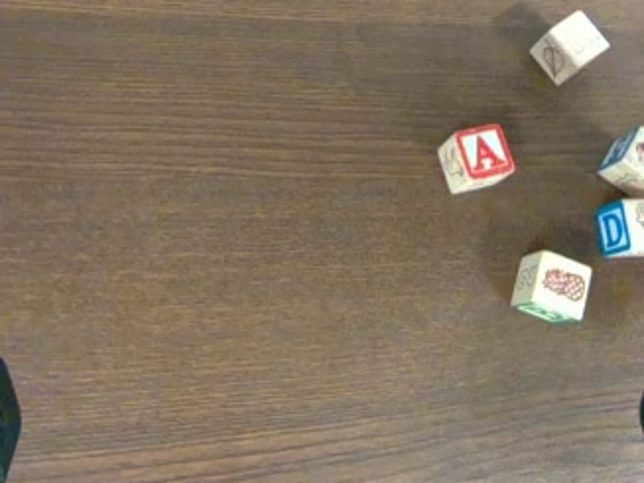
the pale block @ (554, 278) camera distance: 35.4 cm
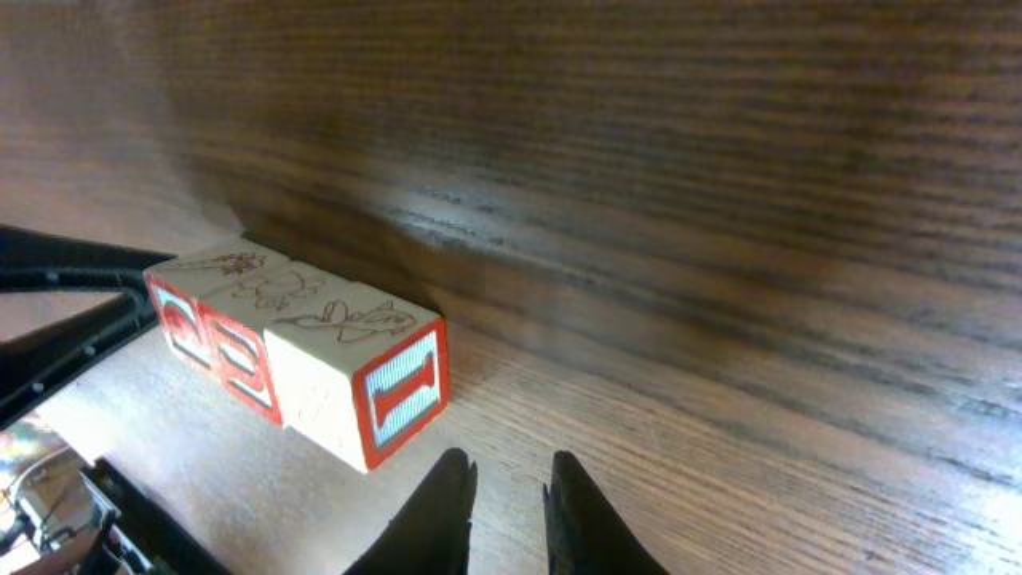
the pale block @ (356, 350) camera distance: 11.3 cm
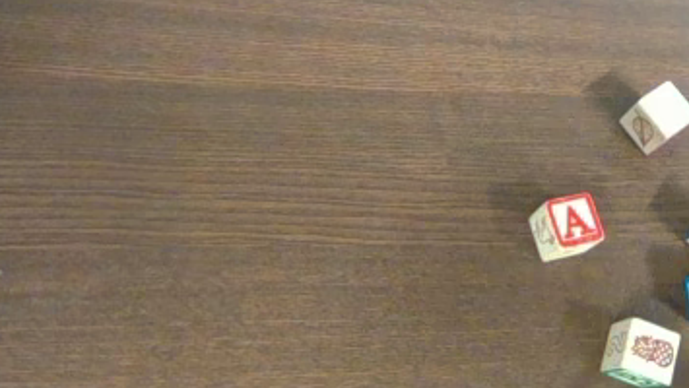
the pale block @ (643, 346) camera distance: 35.4 cm
